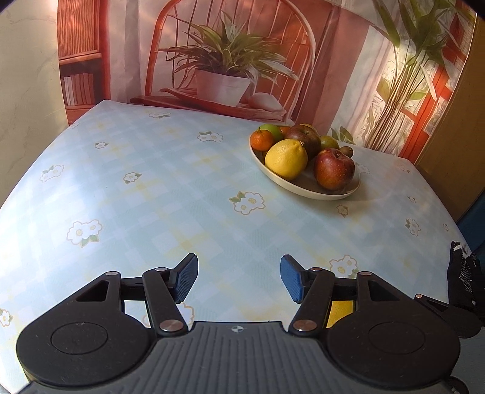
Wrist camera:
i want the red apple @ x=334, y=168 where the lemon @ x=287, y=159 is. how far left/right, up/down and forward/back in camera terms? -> left: 7.0cm, up: 0.9cm, back: 0.7cm
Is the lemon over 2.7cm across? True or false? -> true
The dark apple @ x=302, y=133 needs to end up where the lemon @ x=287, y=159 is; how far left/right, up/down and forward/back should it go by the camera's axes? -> left: 3.5cm, down: 5.0cm, back: 4.1cm
